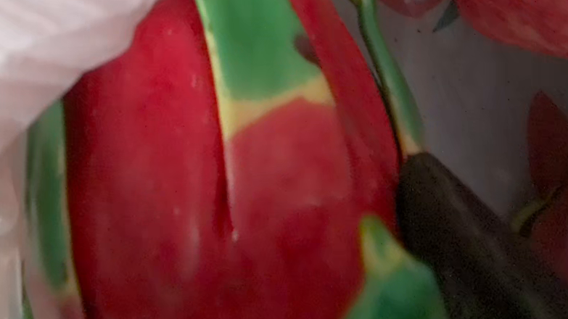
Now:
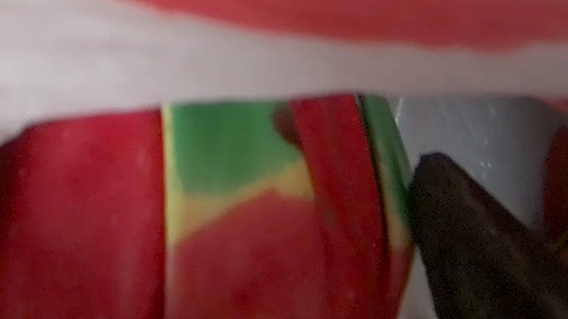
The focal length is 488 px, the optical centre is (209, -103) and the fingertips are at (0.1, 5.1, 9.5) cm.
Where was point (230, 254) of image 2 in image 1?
[274, 146]
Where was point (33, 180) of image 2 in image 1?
[105, 114]
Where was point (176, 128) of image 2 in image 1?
[219, 51]
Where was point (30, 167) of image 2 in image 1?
[102, 105]
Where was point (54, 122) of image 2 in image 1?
[116, 67]
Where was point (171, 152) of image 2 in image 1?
[218, 69]
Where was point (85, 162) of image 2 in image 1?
[148, 92]
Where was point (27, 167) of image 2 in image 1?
[99, 106]
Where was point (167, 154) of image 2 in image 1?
[215, 71]
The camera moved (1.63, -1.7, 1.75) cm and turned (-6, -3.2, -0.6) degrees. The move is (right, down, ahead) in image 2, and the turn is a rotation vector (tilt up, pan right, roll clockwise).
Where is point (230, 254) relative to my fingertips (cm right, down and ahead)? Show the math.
In image 1: (274, 146)
Lens distortion: small
Without the rotation = (274, 146) rotated by (6, 3.2, 0.6) degrees = (296, 87)
Shift in y = 87 - 254 = -167 px
Pixels from centre = 87 - (-103) = 190 px
Depth = (focal length * move down - pixels from centre * move ahead) / shift = (488 * (-1.7) - 190 * 1.75) / (-167) = (-829.6 - 332.5) / (-167) = -1162.1 / (-167) = 7.0 cm
Right of the camera ≈ 0.3 cm
Down from the camera ≈ 4.7 cm
Offset = (right, down, depth) - fingertips = (0.3, 4.7, 7.0) - (0.1, 5.1, 9.5) = (0.2, -0.4, -2.5) cm
Between the fingers? maybe
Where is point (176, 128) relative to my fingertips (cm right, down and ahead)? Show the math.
In image 1: (219, 51)
Lens distortion: small
Without the rotation = (219, 51) rotated by (6, 3.2, 0.6) degrees = (244, -3)
Shift in y = -3 - 128 = -131 px
Pixels from centre = -3 - (-103) = 100 px
Depth = (focal length * move down - pixels from centre * move ahead) / shift = (488 * (-1.7) - 100 * 1.75) / (-131) = (-829.6 - 175) / (-131) = -1004.6 / (-131) = 7.7 cm
Right of the camera ≈ -0.5 cm
Down from the camera ≈ 3.4 cm
Offset = (right, down, depth) - fingertips = (-0.5, 3.4, 7.7) - (0.1, 5.1, 9.5) = (-0.6, -1.7, -1.8) cm
Between the fingers? no
